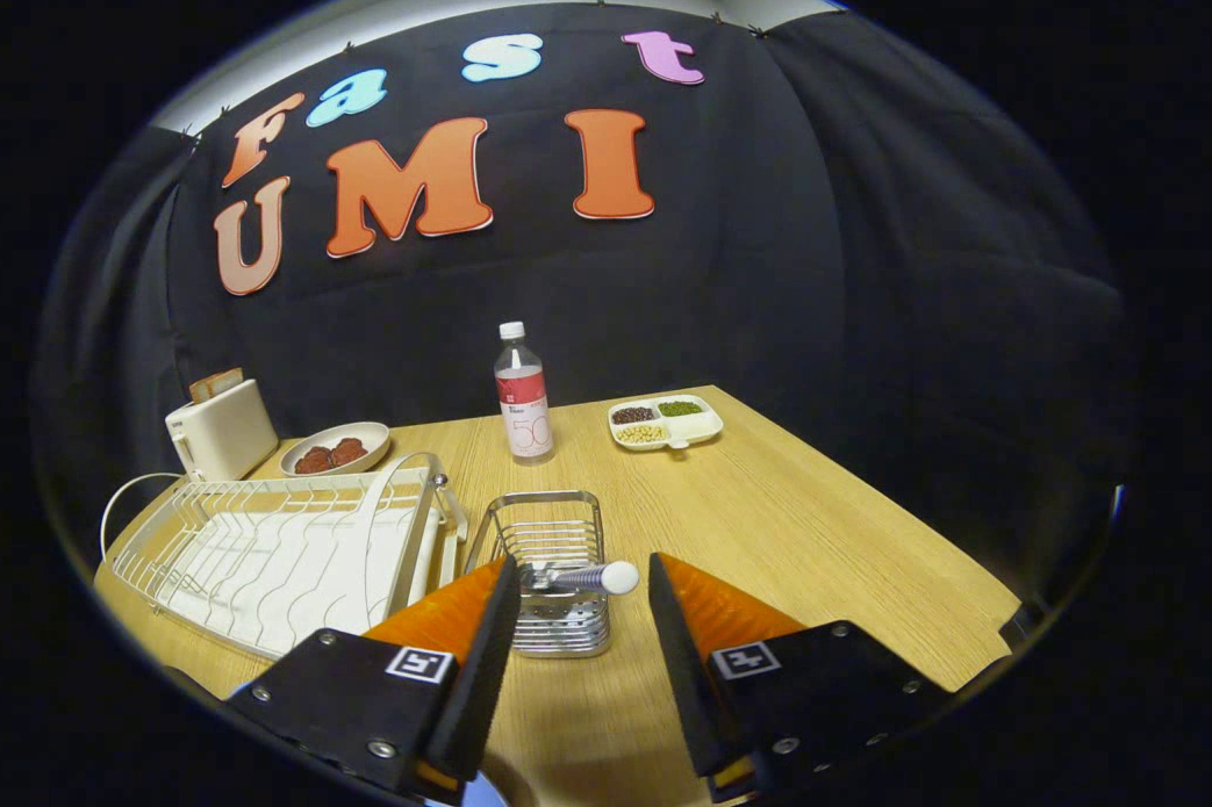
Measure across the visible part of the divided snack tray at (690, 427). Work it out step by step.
Physical span ≈ 14.5 cm
Opposite edges: (610, 431), (718, 415)
Apparent span = √((718 − 610)² + (431 − 415)²) = 109 px
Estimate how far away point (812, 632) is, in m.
0.065
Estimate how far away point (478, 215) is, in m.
0.585
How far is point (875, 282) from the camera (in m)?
0.560
